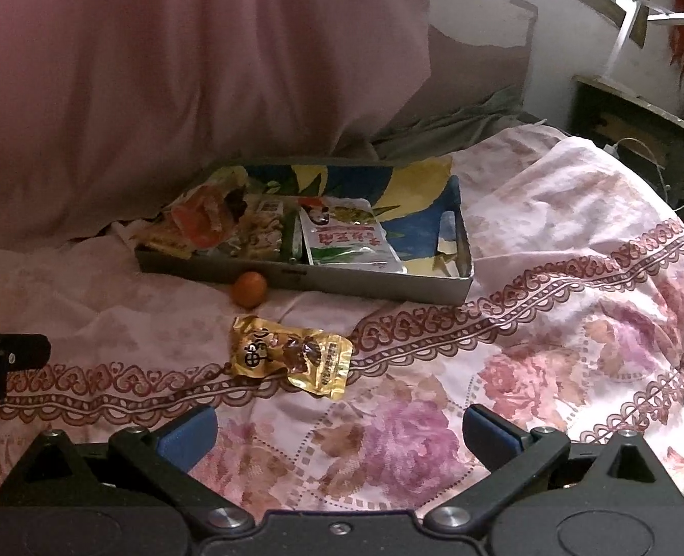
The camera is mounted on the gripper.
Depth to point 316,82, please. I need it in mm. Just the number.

492

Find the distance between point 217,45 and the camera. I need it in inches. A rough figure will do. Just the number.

17

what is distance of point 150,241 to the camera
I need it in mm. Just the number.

356

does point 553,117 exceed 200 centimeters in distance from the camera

No

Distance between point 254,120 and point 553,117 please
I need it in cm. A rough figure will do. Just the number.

77

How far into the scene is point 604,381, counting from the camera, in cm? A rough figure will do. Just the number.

30

